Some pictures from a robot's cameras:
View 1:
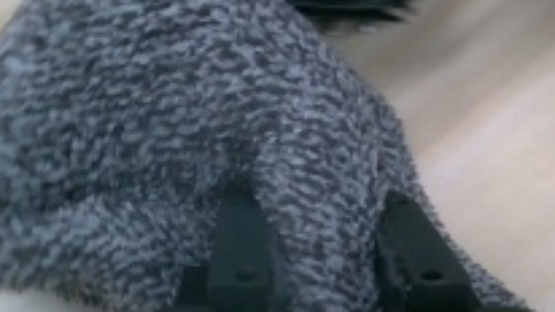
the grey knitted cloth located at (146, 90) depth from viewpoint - 82 mm
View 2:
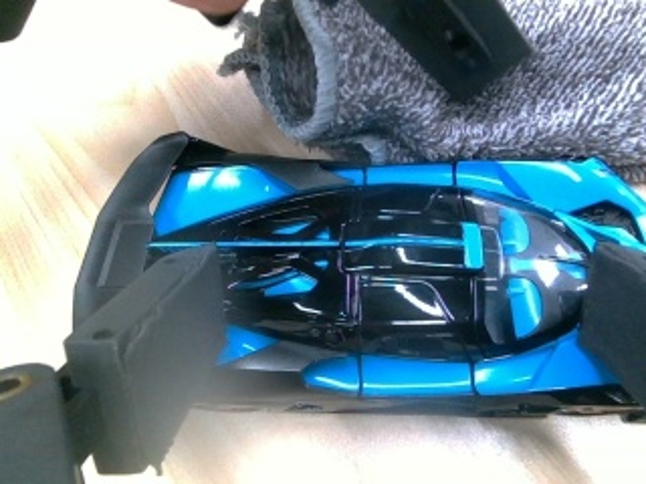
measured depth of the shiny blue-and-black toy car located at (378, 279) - 95 mm
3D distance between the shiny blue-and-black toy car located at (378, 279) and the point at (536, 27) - 88 mm
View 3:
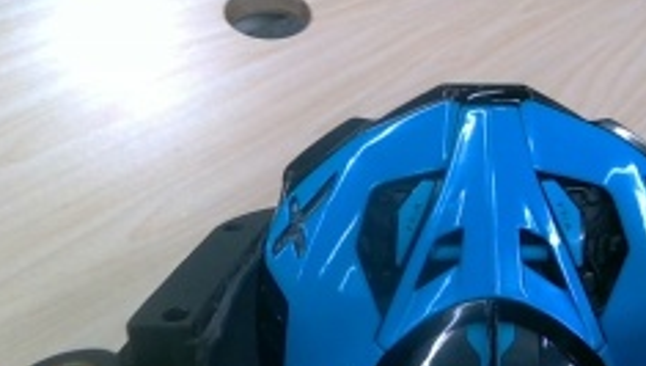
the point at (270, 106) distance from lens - 314 mm
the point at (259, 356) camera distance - 83 mm
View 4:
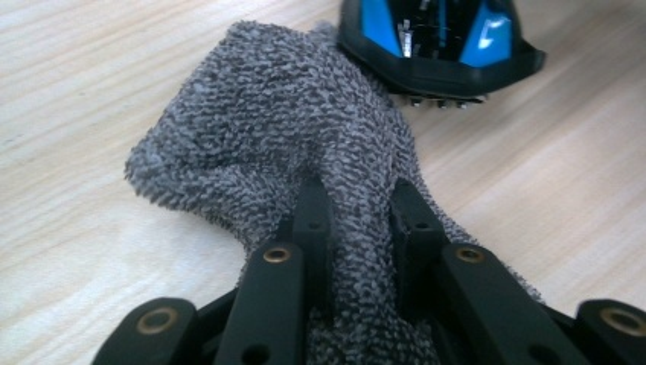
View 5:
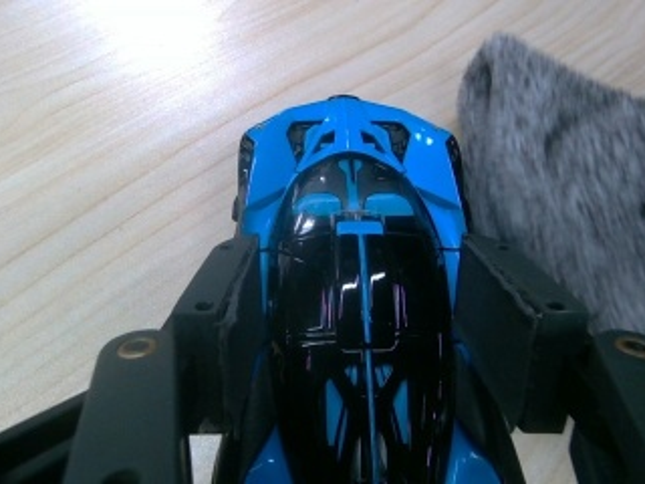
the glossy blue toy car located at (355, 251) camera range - 103 mm
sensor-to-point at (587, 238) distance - 121 mm
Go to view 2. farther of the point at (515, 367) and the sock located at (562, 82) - the sock located at (562, 82)
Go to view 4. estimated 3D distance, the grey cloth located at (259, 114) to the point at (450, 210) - 83 mm
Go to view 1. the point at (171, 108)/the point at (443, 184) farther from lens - the point at (443, 184)
